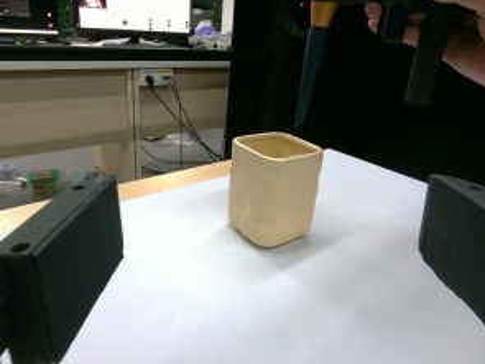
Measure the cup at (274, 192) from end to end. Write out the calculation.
Real size ≈ 13.9 cm
Opposite edges: (270, 246), (279, 131)
Size in the image = √((279 − 270)² + (246 − 131)²) = 115 px
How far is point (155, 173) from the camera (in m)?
2.120
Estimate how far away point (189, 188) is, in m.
0.537
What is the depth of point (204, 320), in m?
0.299
